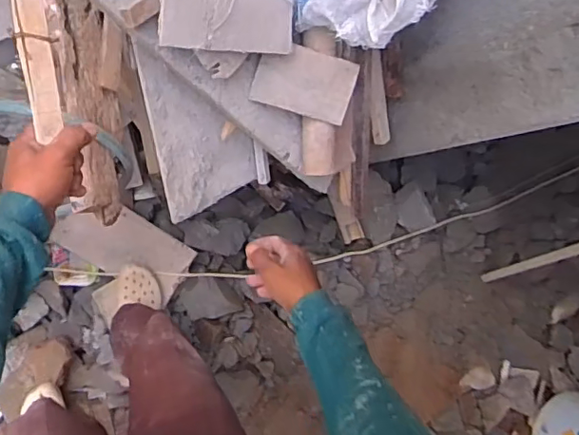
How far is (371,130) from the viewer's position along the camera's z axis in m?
1.136

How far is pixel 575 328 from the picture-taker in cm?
161.4

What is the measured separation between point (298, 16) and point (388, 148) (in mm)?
404

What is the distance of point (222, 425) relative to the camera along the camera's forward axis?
0.707 metres

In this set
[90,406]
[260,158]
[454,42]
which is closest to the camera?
[454,42]

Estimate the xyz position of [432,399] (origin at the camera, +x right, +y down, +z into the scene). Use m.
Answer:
(0.349, 0.464, 1.470)

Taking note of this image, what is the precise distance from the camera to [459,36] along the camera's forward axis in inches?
36.80

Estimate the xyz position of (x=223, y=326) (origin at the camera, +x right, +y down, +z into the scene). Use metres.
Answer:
(-0.172, 0.273, 1.356)

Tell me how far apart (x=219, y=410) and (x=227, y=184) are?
44.2 centimetres

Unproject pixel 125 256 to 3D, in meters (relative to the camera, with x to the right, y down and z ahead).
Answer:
(-0.420, 0.100, 1.320)

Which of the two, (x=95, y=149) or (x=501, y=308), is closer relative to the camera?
(x=95, y=149)

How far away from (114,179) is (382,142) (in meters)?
0.582

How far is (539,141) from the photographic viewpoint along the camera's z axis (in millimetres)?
1551

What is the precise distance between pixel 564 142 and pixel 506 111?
70.3 cm

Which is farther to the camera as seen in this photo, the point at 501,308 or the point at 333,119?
the point at 501,308

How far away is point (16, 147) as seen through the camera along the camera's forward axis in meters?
0.492

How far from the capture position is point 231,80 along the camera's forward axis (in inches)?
34.59

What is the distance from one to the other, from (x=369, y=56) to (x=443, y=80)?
0.140m

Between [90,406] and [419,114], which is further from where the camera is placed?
[90,406]

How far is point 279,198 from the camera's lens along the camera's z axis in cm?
140.0

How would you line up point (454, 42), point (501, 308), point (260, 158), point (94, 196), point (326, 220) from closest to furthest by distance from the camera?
1. point (94, 196)
2. point (454, 42)
3. point (260, 158)
4. point (326, 220)
5. point (501, 308)

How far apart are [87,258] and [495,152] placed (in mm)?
1135

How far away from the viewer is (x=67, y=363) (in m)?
1.286
